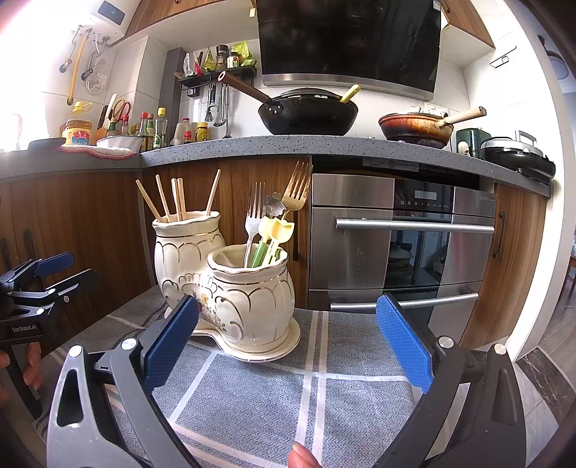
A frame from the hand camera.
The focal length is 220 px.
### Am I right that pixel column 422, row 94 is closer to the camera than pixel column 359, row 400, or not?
Nope.

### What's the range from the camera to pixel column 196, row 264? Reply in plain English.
I'd estimate 21.5 centimeters.

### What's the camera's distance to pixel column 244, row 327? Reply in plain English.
Around 18.8 centimeters.

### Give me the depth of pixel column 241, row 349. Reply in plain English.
Roughly 20.3 centimeters.

